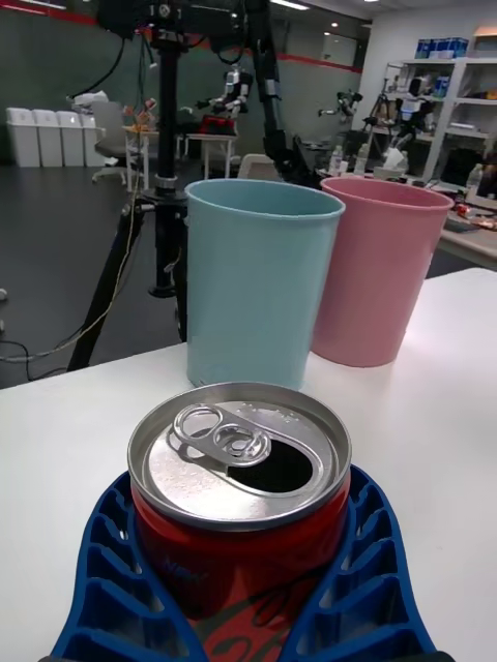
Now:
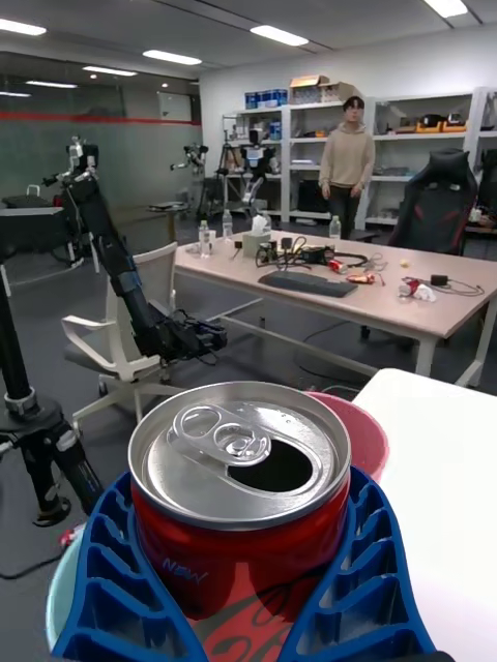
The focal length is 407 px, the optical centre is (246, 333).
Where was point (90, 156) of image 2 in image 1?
[244, 85]
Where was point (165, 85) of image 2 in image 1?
[335, 24]
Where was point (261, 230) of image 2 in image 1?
[395, 164]
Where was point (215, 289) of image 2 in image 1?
hidden
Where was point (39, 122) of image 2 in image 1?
[206, 47]
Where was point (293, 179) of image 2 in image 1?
[445, 145]
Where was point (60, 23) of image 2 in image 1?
out of view
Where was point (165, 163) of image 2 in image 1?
[314, 108]
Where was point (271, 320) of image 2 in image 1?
hidden
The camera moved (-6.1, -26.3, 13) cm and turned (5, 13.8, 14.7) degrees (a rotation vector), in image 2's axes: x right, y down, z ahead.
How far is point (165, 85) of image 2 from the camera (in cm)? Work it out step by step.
In image 1: (335, 24)
Lens distortion: small
Without the rotation = (335, 24) rotated by (-5, -13.8, -14.7) degrees = (163, 77)
Shift in y = 77 - 85 = -8 px, too small to triangulate
Depth by eye: about 737.8 cm
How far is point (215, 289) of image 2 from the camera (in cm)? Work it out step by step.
In image 1: hidden, so can't triangulate
Depth by eye: about 415.0 cm
